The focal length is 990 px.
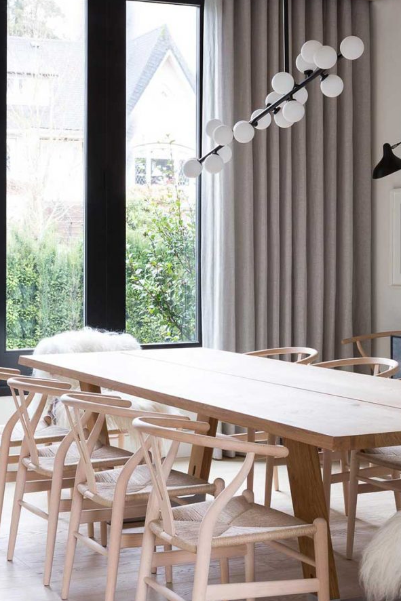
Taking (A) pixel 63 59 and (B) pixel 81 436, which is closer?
(B) pixel 81 436

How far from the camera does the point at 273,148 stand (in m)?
5.88

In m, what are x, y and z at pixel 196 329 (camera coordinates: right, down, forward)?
(-0.02, 0.17, 5.98)

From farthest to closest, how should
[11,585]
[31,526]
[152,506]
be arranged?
[31,526] > [11,585] > [152,506]

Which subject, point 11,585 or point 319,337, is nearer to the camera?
point 11,585

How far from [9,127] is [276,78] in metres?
2.33

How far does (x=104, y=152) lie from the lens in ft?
18.6

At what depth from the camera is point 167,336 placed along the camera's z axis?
591cm

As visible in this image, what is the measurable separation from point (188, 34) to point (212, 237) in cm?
124

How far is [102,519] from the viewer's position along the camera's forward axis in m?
3.36

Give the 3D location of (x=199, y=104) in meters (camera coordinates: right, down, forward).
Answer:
(-0.01, -1.17, 5.92)

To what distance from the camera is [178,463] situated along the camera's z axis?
5.81 m

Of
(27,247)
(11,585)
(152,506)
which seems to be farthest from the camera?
(27,247)

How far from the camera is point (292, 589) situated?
8.88 feet

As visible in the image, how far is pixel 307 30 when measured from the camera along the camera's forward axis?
19.8 ft

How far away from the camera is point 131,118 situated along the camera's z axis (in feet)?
19.0

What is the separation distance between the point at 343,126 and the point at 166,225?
1.27 meters

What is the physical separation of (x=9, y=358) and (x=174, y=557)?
9.41 ft

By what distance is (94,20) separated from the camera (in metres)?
5.61

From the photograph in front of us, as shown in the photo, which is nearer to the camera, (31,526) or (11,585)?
(11,585)

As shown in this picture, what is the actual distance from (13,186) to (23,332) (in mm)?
816

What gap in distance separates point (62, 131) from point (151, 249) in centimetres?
86

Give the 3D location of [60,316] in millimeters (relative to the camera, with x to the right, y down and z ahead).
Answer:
(-795, 90, 5588)
